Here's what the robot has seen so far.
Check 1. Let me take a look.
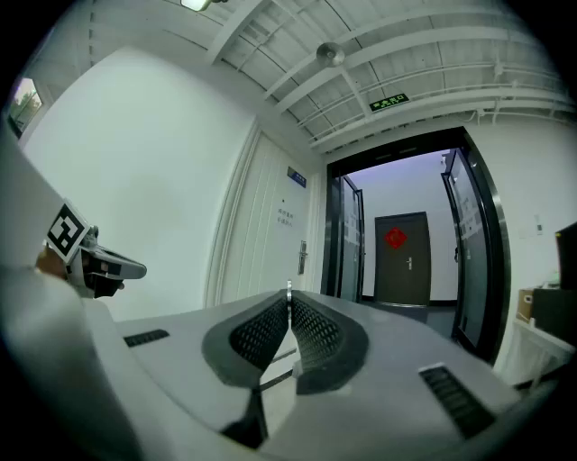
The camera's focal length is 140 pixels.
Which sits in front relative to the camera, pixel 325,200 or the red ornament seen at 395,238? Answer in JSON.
{"value": "pixel 325,200"}
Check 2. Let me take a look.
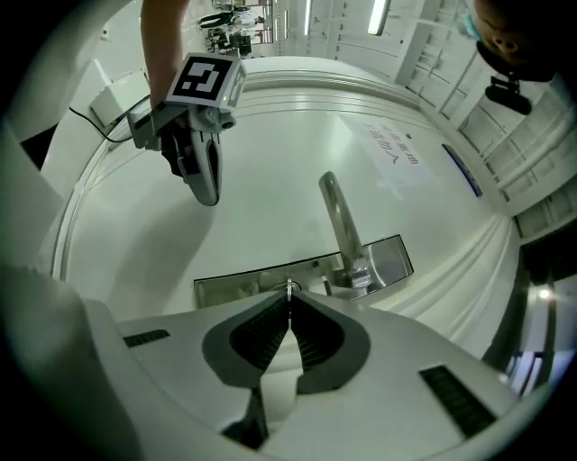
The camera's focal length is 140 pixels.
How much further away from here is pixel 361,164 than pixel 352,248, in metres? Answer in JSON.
{"value_m": 0.14}
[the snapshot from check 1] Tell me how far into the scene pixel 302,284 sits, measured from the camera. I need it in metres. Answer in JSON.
{"value_m": 1.31}
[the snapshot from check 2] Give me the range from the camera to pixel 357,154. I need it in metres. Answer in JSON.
{"value_m": 0.28}
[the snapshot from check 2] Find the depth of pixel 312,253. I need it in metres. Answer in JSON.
{"value_m": 0.19}
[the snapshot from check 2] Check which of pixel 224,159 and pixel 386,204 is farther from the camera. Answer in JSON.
{"value": "pixel 224,159"}
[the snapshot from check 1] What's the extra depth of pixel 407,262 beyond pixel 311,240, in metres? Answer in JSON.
{"value_m": 1.29}
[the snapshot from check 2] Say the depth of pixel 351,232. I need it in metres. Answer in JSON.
{"value_m": 0.13}
